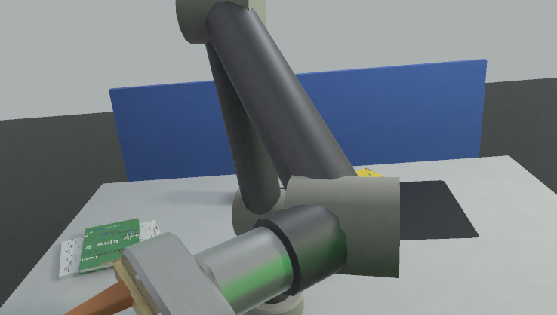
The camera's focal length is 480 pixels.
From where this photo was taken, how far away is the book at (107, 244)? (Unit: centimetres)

104.4

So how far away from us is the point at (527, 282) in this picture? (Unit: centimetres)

85.3

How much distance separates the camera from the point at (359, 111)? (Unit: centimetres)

157.3

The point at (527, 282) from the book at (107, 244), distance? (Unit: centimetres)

84.2

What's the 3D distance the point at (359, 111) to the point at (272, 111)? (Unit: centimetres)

118.1

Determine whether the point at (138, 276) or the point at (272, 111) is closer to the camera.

point at (138, 276)

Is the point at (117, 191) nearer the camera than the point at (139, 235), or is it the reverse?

point at (139, 235)

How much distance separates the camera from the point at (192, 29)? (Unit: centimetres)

54.4

